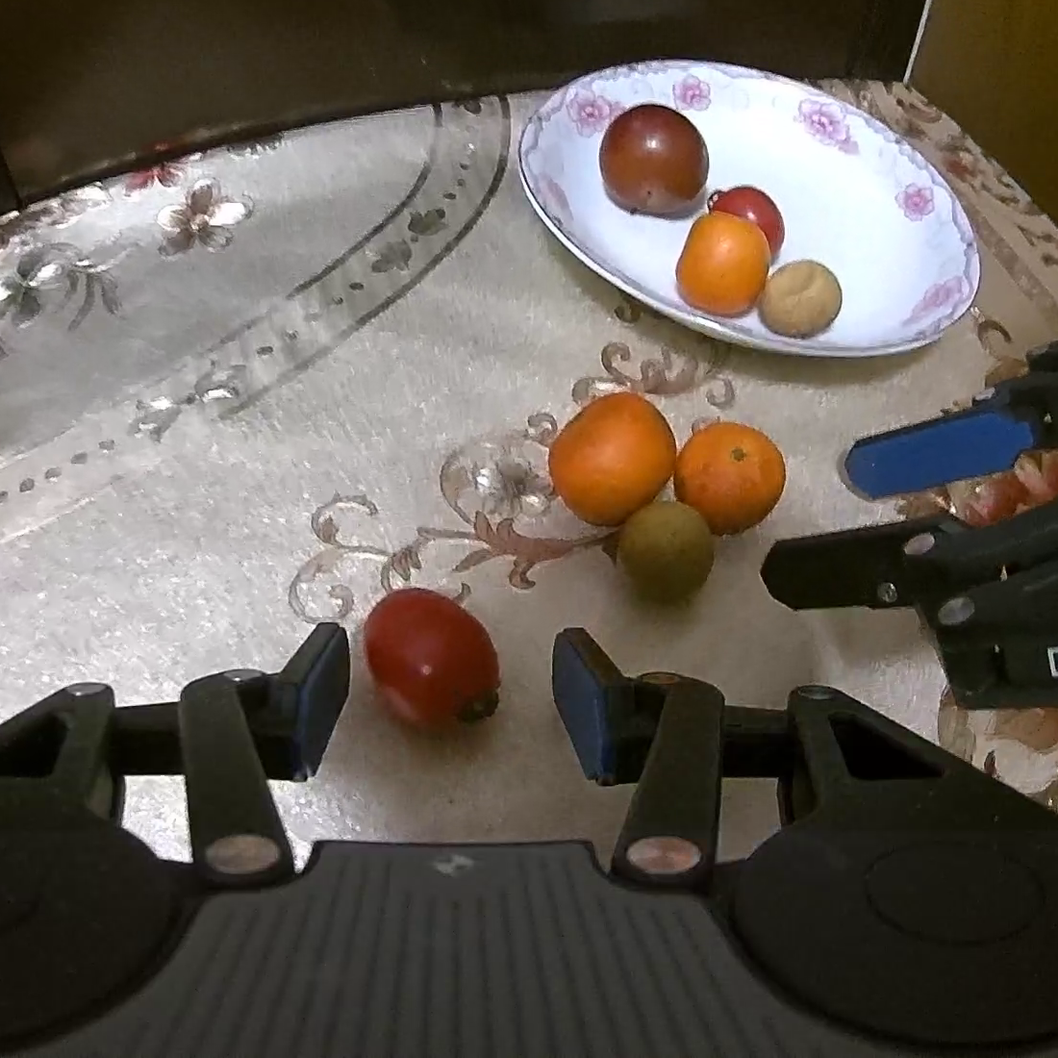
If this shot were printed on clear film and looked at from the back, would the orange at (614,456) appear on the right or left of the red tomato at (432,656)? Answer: Left
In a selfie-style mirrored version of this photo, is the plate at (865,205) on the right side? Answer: No
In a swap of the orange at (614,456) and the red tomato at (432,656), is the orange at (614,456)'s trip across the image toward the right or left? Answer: Left
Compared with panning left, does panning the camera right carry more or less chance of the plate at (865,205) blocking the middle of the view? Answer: More
